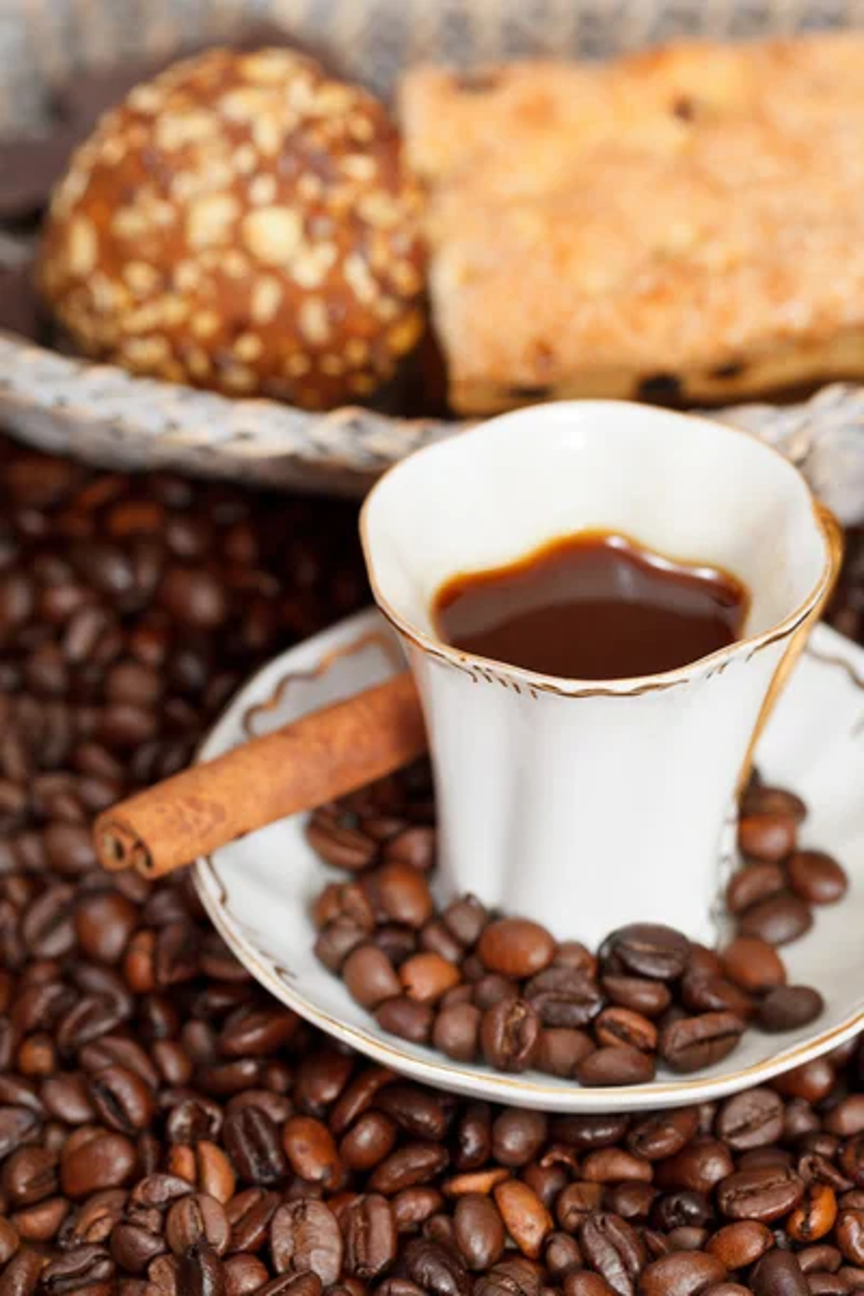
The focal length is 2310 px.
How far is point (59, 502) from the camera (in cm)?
40.6
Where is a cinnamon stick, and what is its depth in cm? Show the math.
Pixel: (264, 780)
Endpoints: (100, 854), (420, 711)
Span in the image = sqrt((420 - 100)^2 + (854 - 711)^2) = 350 px
True span: about 4.7 cm
Depth = focal length * true span / span in the image = 2310 * 4.7 / 350 = 31.0 cm
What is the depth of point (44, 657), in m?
0.381
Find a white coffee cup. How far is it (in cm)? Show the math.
Pixel: (612, 744)
Endpoints: (582, 938), (608, 402)
Span in the image = sqrt((608 - 582)^2 + (938 - 402)^2) = 537 px
True span: about 6.9 cm
Depth = focal length * true span / span in the image = 2310 * 6.9 / 537 = 29.7 cm
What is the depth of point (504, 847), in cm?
30.4
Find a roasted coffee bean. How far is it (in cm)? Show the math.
Pixel: (698, 1040)
Endpoints: (662, 1055), (744, 1024)
Span in the image = sqrt((744 - 662)^2 + (1055 - 1024)^2) = 88 px
True span: about 1.1 cm
Depth = focal length * true span / span in the image = 2310 * 1.1 / 88 = 28.9 cm
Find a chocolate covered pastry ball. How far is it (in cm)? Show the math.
Pixel: (243, 232)
Endpoints: (52, 201), (420, 266)
Span in the image = sqrt((420 - 52)^2 + (266 - 201)^2) = 374 px
True span: about 6.1 cm
Depth = focal length * true span / span in the image = 2310 * 6.1 / 374 = 37.7 cm
